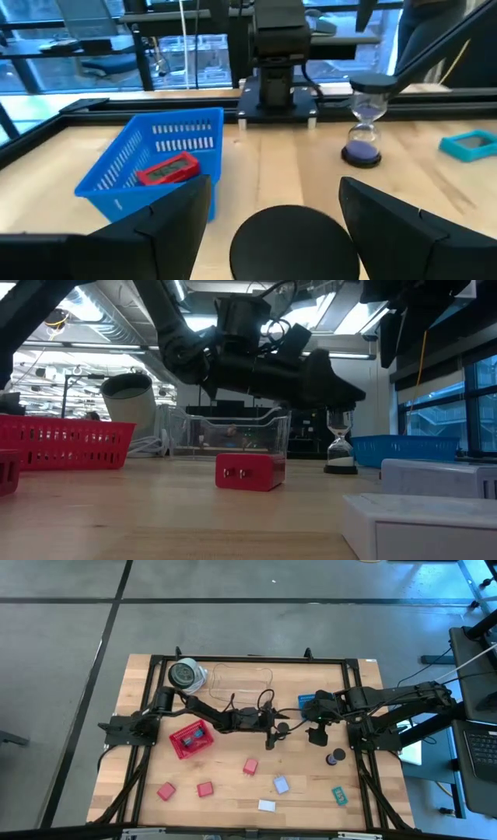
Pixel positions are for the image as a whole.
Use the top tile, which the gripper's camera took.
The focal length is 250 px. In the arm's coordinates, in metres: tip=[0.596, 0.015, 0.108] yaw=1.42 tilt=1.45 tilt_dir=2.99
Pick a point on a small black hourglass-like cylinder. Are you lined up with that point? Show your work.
Small black hourglass-like cylinder: pixel (289, 238)
Where the gripper would land if lowered straight down: (273, 202)
Gap right in the picture: about 0.004 m
Gap up in the picture: about -0.020 m
Picture right, in the arm's axes = (cos(yaw), sin(yaw)) = (cos(1.42), sin(1.42)) = (0.150, 0.989)
Picture up, in the arm's axes = (-sin(yaw), cos(yaw)) = (-0.989, 0.150)
Move = gap right * picture right + gap up * picture up = 0.004 * (0.150, 0.989) + (-0.020) * (-0.989, 0.150) = (0.020, 0.001) m
Goal = tip + move = (0.596, 0.015) + (0.020, 0.001) = (0.616, 0.016) m
Distance to move = sqrt(0.020^2 + 0.001^2) = 0.02002 m
Lined up (within 0.02 m)? 0.02002 >= 0.02, so no
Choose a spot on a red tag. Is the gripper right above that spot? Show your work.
Red tag: pixel (168, 169)
Where the gripper would land if lowered straight down: (273, 202)
Gap right in the picture: about -0.107 m
Gap up in the picture: about 0.152 m
Picture right, in the arm's axes = (cos(yaw), sin(yaw)) = (cos(1.42), sin(1.42)) = (0.150, 0.989)
Picture up, in the arm's axes = (-sin(yaw), cos(yaw)) = (-0.989, 0.150)
Move = gap right * picture right + gap up * picture up = -0.107 * (0.150, 0.989) + 0.152 * (-0.989, 0.150) = (-0.166, -0.083) m
Goal = tip + move = (0.596, 0.015) + (-0.166, -0.083) = (0.430, -0.068) m
Distance to move = sqrt((-0.166)^2 + (-0.083)^2) = 0.186 m
Lined up (within 0.02 m)? 0.186 >= 0.02, so no
